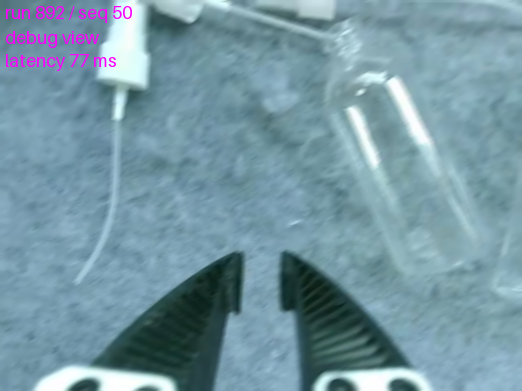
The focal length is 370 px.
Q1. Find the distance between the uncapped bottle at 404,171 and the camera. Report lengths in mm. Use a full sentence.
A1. In this image, the depth of the uncapped bottle at 404,171 is roughly 185 mm.

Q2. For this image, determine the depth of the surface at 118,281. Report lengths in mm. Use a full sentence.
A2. From the look of it, the surface at 118,281 is 199 mm from the camera.

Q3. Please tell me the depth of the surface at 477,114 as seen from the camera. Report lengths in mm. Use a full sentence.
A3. From the viewpoint of this photo, the surface at 477,114 is 181 mm away.

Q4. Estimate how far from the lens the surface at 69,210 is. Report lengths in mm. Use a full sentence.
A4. From the viewpoint of this photo, the surface at 69,210 is 197 mm away.

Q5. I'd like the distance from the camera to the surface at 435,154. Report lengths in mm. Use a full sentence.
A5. Seen from the camera, the surface at 435,154 lies at a depth of 183 mm.

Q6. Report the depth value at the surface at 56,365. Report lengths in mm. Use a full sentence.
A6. Along the camera's viewing axis, the surface at 56,365 is 205 mm out.

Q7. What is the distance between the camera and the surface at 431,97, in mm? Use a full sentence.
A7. The camera's distance to the surface at 431,97 comes out to 181 mm.

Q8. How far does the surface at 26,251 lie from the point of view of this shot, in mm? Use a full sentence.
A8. The camera sees the surface at 26,251 at a depth of 200 mm.

